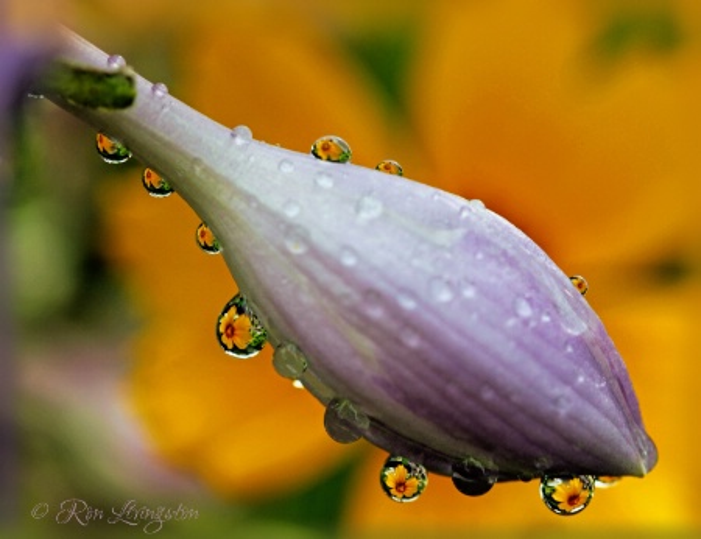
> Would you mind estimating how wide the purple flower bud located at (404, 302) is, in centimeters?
Close to 1.5 centimeters.
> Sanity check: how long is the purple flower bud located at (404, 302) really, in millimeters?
Looks like 41 millimeters.
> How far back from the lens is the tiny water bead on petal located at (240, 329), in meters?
The depth is 0.101 meters.
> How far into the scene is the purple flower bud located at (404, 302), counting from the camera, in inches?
3.8 inches or so.
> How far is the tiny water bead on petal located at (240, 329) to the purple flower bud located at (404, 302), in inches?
I'd say 0.4 inches.
